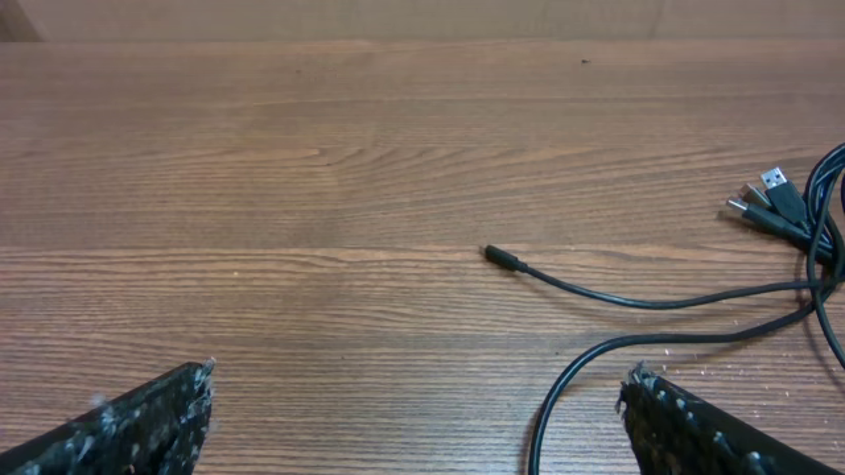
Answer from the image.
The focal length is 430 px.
**Question:** How far are the gripper fingertips from the USB plug seen at (x=782, y=191)? (in cm) Answer in JSON.
**Answer:** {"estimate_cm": 33.7}

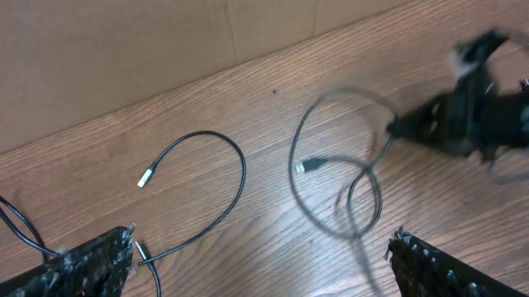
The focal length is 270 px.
**Question:** How far are the gripper fingertips from the small plug seen at (x=147, y=174)? (in cm) Answer in JSON.
**Answer:** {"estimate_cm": 36.6}

